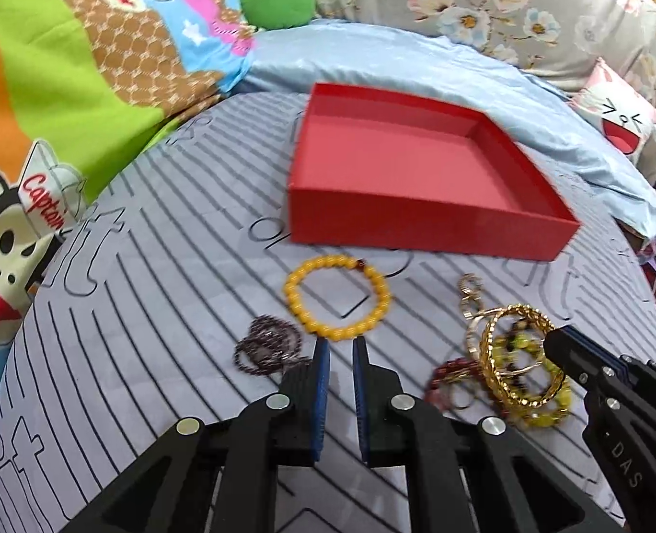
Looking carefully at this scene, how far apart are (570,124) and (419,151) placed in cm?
65.8

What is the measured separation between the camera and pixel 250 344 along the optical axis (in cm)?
16.3

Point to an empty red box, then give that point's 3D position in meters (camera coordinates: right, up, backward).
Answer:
[416, 225], at (0.059, 0.028, -0.191)

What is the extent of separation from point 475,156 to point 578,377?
1.029 ft

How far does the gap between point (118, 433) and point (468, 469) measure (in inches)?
6.80

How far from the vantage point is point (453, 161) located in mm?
312

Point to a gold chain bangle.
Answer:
(489, 354)

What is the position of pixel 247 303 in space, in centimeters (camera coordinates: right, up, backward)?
(-5.0, -2.3, -17.9)

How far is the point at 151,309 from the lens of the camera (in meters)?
0.17

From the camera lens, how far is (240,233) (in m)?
0.21

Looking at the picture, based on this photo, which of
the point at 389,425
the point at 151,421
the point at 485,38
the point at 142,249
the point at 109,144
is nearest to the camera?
the point at 389,425

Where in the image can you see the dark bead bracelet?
(268, 345)

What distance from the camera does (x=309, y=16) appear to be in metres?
0.83

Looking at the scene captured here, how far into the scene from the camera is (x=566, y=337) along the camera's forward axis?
4.49 inches

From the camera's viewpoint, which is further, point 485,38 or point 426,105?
point 485,38

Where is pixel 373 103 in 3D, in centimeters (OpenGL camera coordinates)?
(5.7, 21.1, -33.8)

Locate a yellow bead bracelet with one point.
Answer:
[289,289]

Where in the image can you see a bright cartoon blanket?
(52,124)

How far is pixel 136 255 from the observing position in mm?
192

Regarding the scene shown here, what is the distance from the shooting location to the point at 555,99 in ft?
2.40

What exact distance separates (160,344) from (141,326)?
0.065 feet

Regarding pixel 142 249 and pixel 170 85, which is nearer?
pixel 142 249
